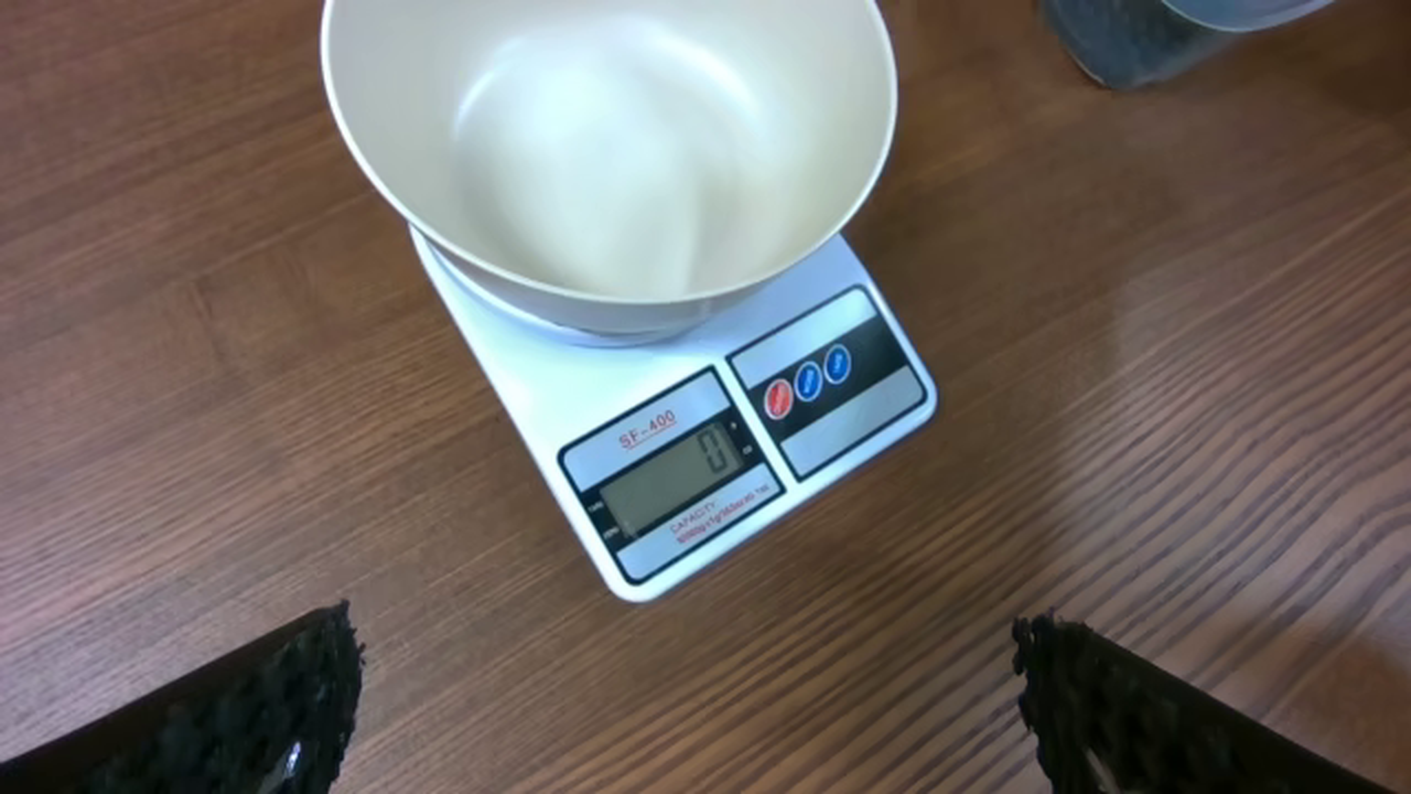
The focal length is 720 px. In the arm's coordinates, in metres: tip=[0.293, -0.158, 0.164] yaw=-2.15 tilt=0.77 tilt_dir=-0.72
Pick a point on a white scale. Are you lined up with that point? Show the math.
White scale: at (697, 428)
Where the gripper would land, going straight down: (637, 632)
Gap right in the image ≈ 0.019 m
Gap up in the image ≈ 0.072 m
Image right, in the arm's axes = (cos(yaw), sin(yaw)) = (cos(-2.15), sin(-2.15)) = (-0.547, -0.837)
Image up, in the arm's axes = (-sin(yaw), cos(yaw)) = (0.837, -0.547)
Move = gap right · image right + gap up · image up = 0.019 · (-0.547, -0.837) + 0.072 · (0.837, -0.547) = (0.050, -0.055) m
New position = tip + move = (0.293, -0.158) + (0.050, -0.055) = (0.343, -0.213) m
Distance to move = √(0.050² + (-0.055)²) = 0.074 m
Lined up (within 0.02 m)? 0.074 ≥ 0.02, so no
